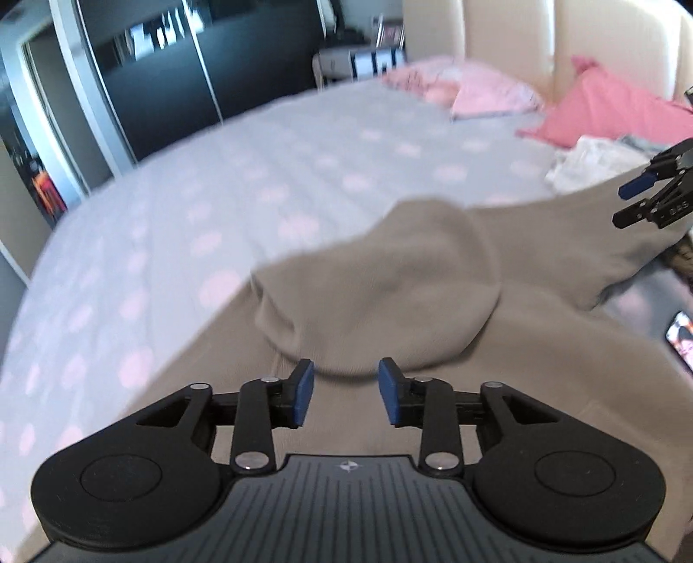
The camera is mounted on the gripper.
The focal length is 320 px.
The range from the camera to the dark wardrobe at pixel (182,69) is 156 centimetres.
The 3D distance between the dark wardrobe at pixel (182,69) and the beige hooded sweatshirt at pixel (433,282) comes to 224 centimetres.
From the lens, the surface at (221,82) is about 174 centimetres away.
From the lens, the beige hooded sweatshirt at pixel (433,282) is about 33 centimetres away.
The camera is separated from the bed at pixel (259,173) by 75 centimetres.
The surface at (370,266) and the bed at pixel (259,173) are 55 centimetres apart.
